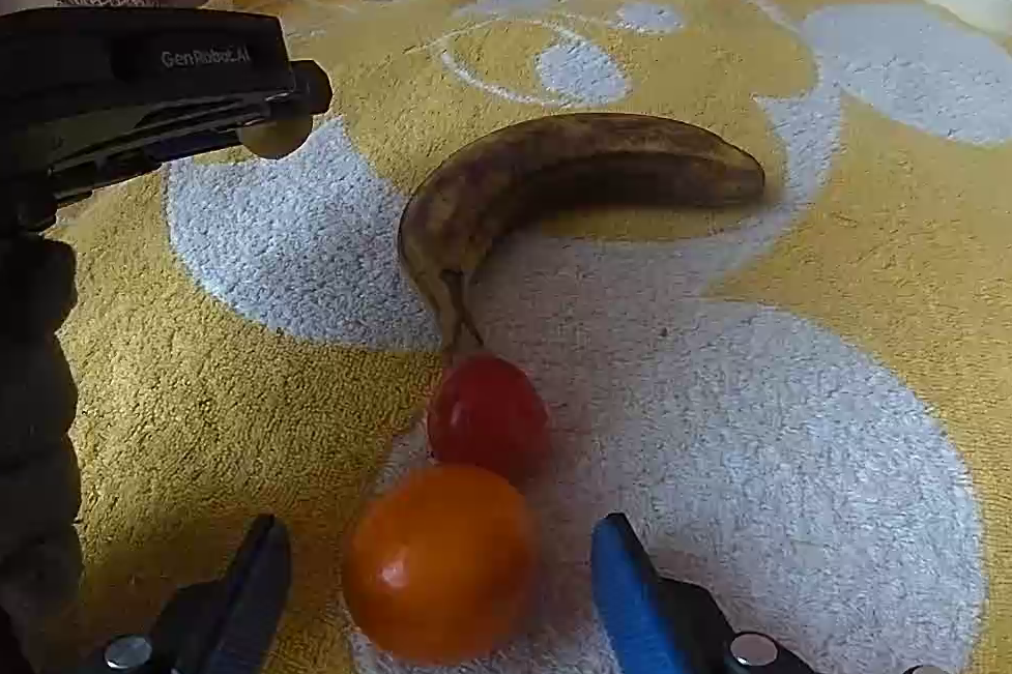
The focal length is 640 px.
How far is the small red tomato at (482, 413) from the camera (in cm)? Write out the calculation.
True span ~ 2.7 cm
Edge pixels: (431, 398), (548, 433)
Span in the image = sqrt((548 - 431)**2 + (433 - 398)**2) = 122 px
Distance = focal length * true span / span in the image = 640 * 2.7 / 122 = 14.2 cm
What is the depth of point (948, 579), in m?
0.10
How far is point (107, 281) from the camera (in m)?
0.25
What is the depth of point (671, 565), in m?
0.12
